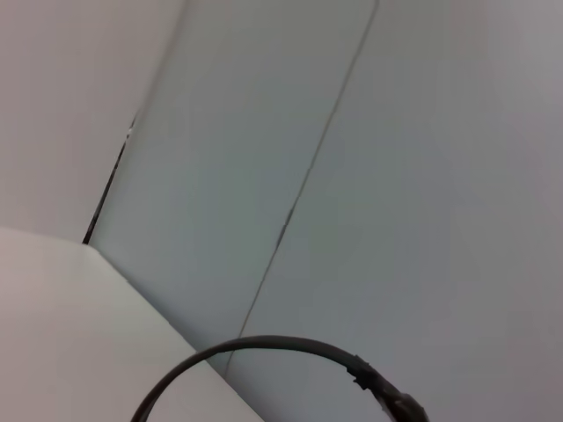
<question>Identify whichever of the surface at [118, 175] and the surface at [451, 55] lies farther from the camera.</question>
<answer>the surface at [118, 175]</answer>
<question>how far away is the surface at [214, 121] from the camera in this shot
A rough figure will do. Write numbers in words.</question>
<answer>seventy centimetres</answer>
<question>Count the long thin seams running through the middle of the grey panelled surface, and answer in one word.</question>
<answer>One</answer>
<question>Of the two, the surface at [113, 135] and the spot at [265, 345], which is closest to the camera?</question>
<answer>the spot at [265, 345]</answer>
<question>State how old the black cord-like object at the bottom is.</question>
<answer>I can't tell its age from the photo.</answer>
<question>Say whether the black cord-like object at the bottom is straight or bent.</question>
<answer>Bent into an arch</answer>
